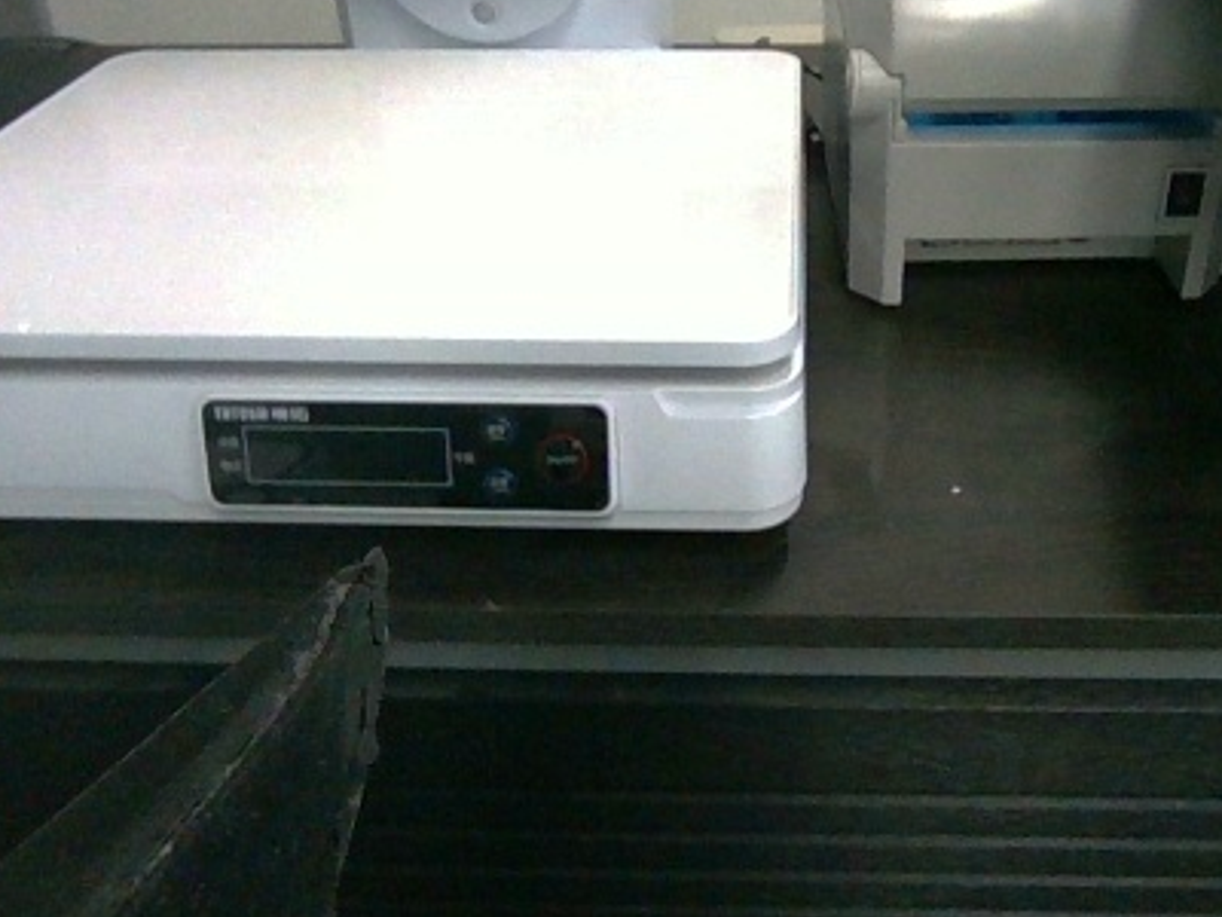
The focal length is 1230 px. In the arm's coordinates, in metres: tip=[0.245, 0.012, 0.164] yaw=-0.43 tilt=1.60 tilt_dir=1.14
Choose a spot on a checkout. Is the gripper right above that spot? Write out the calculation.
Checkout: at (1046, 481)
Spot straight below the gripper: below the picture
Gap right in the picture ≈ 0.098 m
Gap up in the picture ≈ 0.307 m
Picture right, in the arm's axes = (cos(yaw), sin(yaw)) = (cos(-0.43), sin(-0.43)) = (0.909, -0.417)
Picture up, in the arm's axes = (-sin(yaw), cos(yaw)) = (0.417, 0.909)
Move = gap right · picture right + gap up · picture up = 0.098 · (0.909, -0.417) + 0.307 · (0.417, 0.909) = (0.217, 0.238) m
New position = tip + move = (0.245, 0.012) + (0.217, 0.238) = (0.462, 0.250) m
Distance to move = √(0.217² + 0.238²) = 0.322 m
Lined up (within 0.02 m)? 0.322 ≥ 0.02, so no
